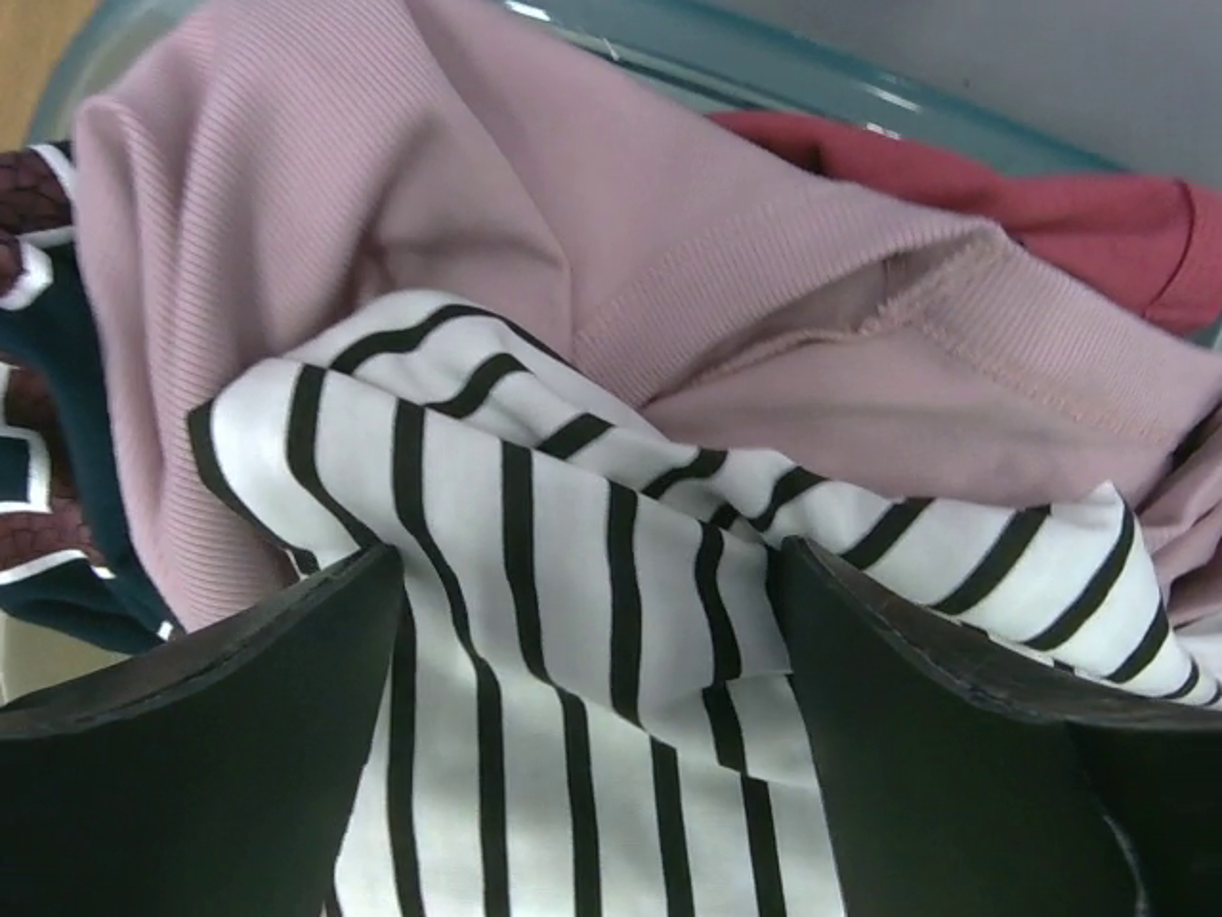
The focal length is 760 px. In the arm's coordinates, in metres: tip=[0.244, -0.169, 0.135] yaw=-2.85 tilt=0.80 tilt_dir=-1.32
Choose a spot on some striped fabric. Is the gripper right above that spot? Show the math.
Striped fabric: pixel (592, 753)
Spot straight below the gripper: (588, 561)
Offset right in the image ≈ 0.000 m
Offset up in the image ≈ -0.036 m
Image right, in the arm's axes = (cos(yaw), sin(yaw)) = (cos(-2.85), sin(-2.85)) = (-0.958, -0.287)
Image up, in the arm's axes = (-sin(yaw), cos(yaw)) = (0.287, -0.958)
Move = offset right * image right + offset up * image up = 0.000 * (-0.958, -0.287) + (-0.036) * (0.287, -0.958) = (-0.010, 0.034) m
Target = tip + move = (0.244, -0.169) + (-0.010, 0.034) = (0.234, -0.135) m
Distance to move = sqrt((-0.010)^2 + 0.034^2) = 0.035 m
Lined up (within 0.02 m)? 0.035 >= 0.02, so no
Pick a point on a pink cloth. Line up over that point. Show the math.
Pink cloth: pixel (298, 161)
Spot straight below the gripper: (588, 561)
Offset right in the image ≈ -0.057 m
Offset up in the image ≈ 0.080 m
Image right, in the arm's axes = (cos(yaw), sin(yaw)) = (cos(-2.85), sin(-2.85)) = (-0.958, -0.287)
Image up, in the arm's axes = (-sin(yaw), cos(yaw)) = (0.287, -0.958)
Move = offset right * image right + offset up * image up = -0.057 * (-0.958, -0.287) + 0.080 * (0.287, -0.958) = (0.078, -0.060) m
Target = tip + move = (0.244, -0.169) + (0.078, -0.060) = (0.322, -0.229) m
Distance to move = sqrt(0.078^2 + (-0.060)^2) = 0.098 m
Already lined up (within 0.02 m)? 0.098 >= 0.02, so no
